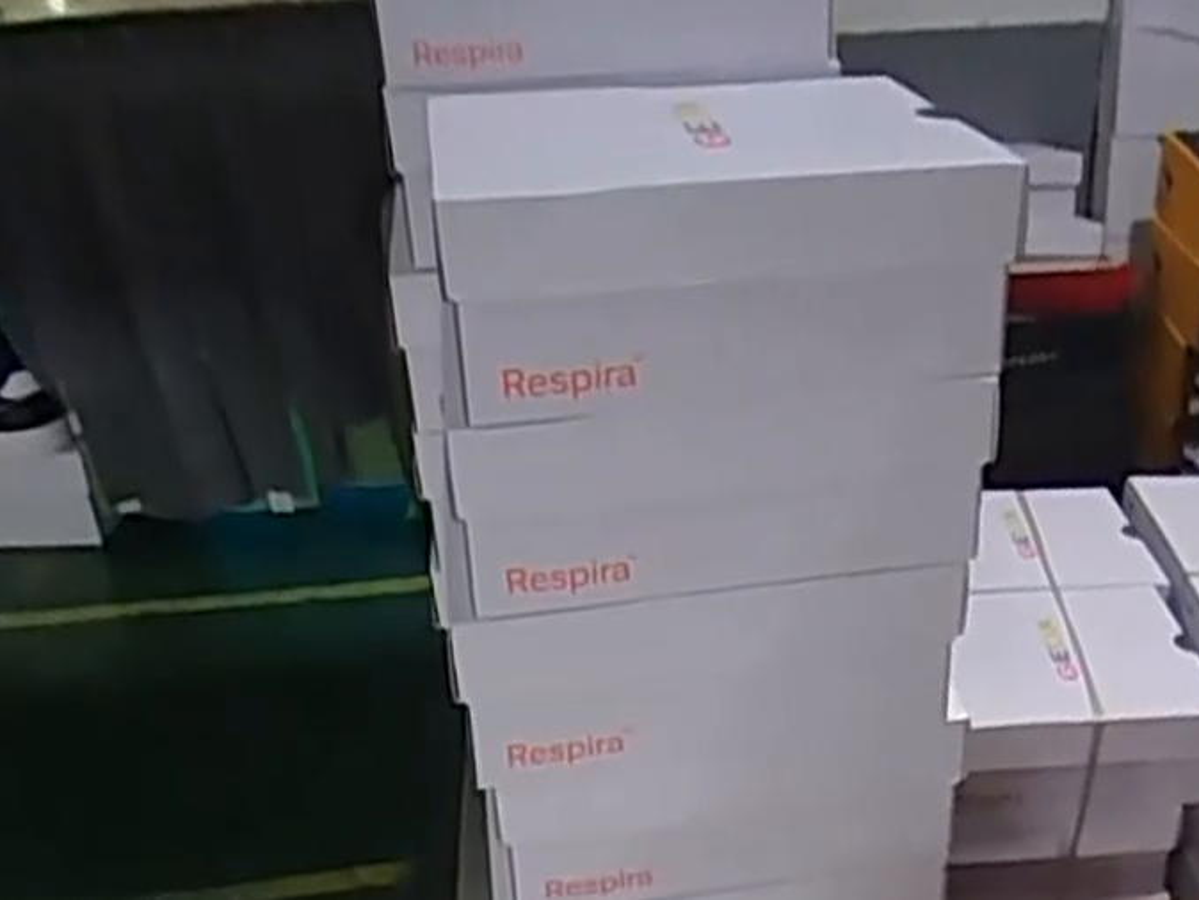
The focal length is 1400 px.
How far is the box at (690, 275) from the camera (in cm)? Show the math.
Opposite edges: (440, 260), (1025, 211)
True span ≈ 27.4 cm
Apparent span = sqrt((1025 - 440)^2 + (260 - 211)^2) = 587 px
Distance = focal length * true span / apparent span = 1400 * 27.4 / 587 = 65.3 cm
